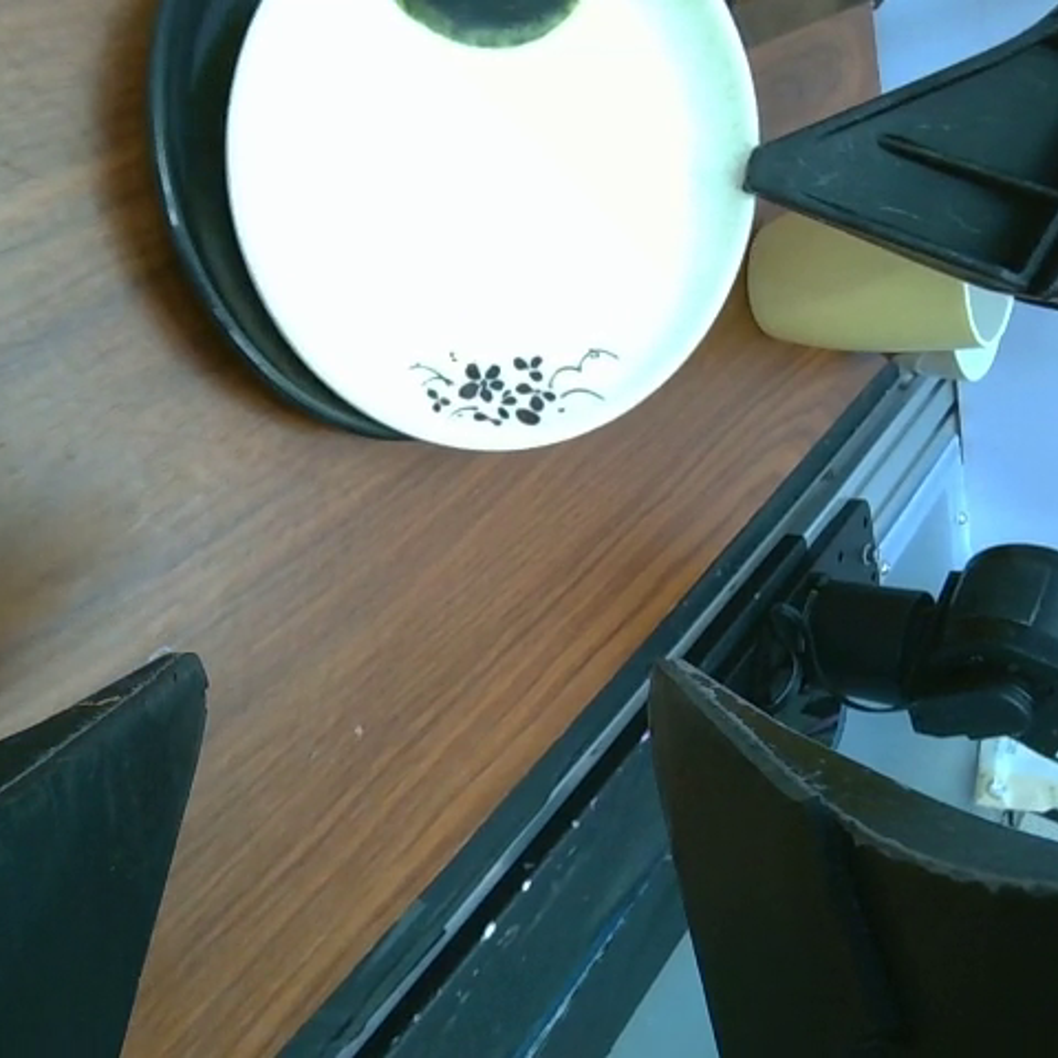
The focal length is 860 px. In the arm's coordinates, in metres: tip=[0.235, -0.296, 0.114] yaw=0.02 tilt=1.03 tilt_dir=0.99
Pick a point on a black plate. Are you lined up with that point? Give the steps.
Black plate: at (197, 192)
Where the gripper would land, going straight down: (160, 610)
Offset right in the image ≈ 0.003 m
Offset up in the image ≈ 0.103 m
Image right, in the arm's axes = (cos(yaw), sin(yaw)) = (cos(0.02), sin(0.02)) = (1.000, 0.020)
Image up, in the arm's axes = (-sin(yaw), cos(yaw)) = (-0.020, 1.000)
Move = offset right × image right + offset up × image up = 0.003 × (1.000, 0.020) + 0.103 × (-0.020, 1.000) = (0.001, 0.103) m
Goal = tip + move = (0.235, -0.296) + (0.001, 0.103) = (0.236, -0.193) m
Length of the move = √(0.001² + 0.103²) = 0.103 m
Lined up (within 0.02 m)? 0.103 ≥ 0.02, so no
